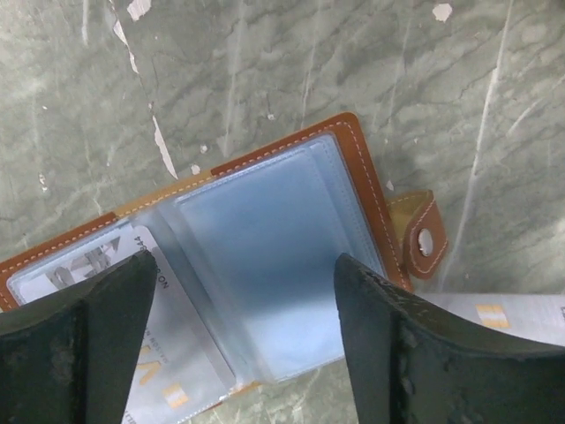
1. How far is the spot at (x=292, y=302) from where the picture was taken in inches? Round it. Don't use digits.
Six inches
2. Let me know the depth of the spot at (x=357, y=115). Measure in inches. Round it. Don't use digits.
Six inches
3. How far away does the spot at (x=207, y=248) sit from the point where this was shot in inches? Round it. Don't use digits.
Six inches
4. Which has the lower depth value, the spot at (x=110, y=401) or the spot at (x=58, y=65)?
The spot at (x=110, y=401)
5. Depth-wise, the spot at (x=108, y=325) or the spot at (x=56, y=133): which comes first?
The spot at (x=108, y=325)
